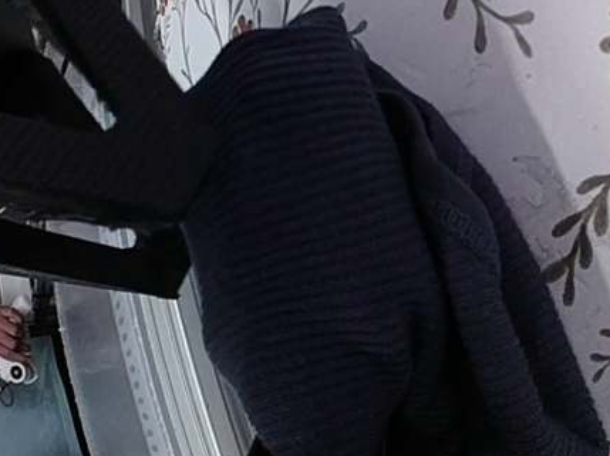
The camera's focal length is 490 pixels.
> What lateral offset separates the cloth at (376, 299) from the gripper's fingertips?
Just about 0.6 cm right.
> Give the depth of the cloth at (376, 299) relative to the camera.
Its depth is about 7.0 cm.
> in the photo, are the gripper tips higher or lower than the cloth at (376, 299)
In the photo, the gripper tips appear lower than the cloth at (376, 299).
